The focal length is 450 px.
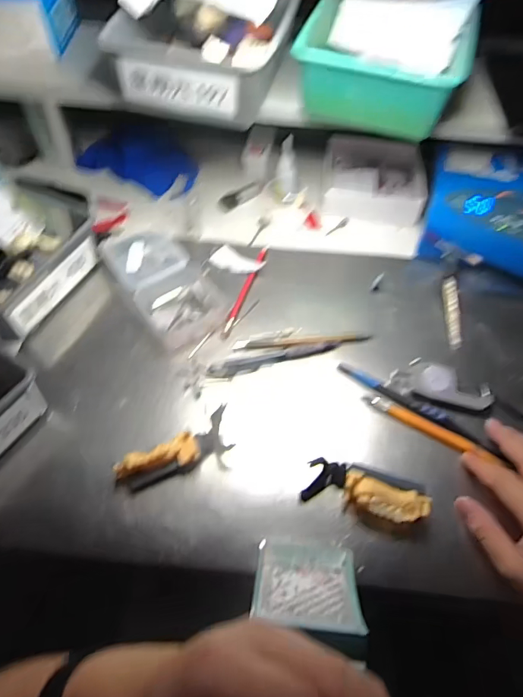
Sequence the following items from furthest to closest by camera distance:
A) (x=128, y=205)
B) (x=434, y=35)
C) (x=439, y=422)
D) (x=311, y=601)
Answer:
1. (x=128, y=205)
2. (x=434, y=35)
3. (x=439, y=422)
4. (x=311, y=601)

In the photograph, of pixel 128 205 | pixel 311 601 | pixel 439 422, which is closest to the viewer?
pixel 311 601

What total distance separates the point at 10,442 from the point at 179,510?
16.2 centimetres

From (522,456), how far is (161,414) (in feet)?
1.060

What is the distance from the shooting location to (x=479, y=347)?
47.0cm

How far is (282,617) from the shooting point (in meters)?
0.291

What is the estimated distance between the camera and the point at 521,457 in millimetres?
373

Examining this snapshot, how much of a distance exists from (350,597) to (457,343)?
0.281 metres

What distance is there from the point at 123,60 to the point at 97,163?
0.230m

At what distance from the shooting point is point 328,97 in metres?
0.458

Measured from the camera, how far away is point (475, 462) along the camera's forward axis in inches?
15.53

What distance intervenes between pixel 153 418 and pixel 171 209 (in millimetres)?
297

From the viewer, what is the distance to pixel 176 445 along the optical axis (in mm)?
392

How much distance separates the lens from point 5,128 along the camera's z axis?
638 mm

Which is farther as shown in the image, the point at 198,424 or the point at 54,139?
the point at 54,139

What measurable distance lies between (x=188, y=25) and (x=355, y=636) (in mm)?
554

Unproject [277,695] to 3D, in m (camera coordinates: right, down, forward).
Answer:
(0.005, 0.115, 0.148)

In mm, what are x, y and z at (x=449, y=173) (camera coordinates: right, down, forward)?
(221, -206, 522)

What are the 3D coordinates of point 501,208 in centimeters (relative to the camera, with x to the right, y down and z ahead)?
(27.4, -16.0, 50.6)

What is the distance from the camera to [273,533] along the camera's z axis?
37.3cm

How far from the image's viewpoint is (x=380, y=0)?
50.7cm

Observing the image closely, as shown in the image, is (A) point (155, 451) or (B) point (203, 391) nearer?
(A) point (155, 451)

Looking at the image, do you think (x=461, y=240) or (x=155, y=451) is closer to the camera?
(x=155, y=451)
